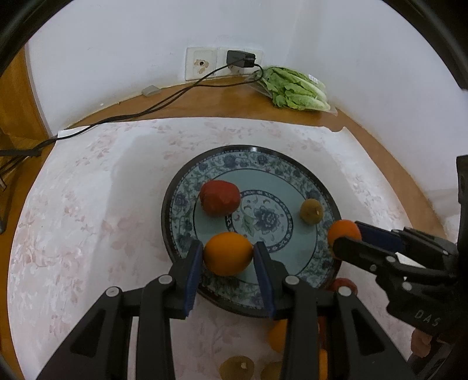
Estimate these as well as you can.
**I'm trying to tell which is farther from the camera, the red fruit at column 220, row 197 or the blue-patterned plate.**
the blue-patterned plate

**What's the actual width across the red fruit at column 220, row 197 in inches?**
approximately 1.3 inches

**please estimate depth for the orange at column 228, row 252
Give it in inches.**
approximately 4.4 inches

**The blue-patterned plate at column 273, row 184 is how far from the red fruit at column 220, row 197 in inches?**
approximately 3.1 inches

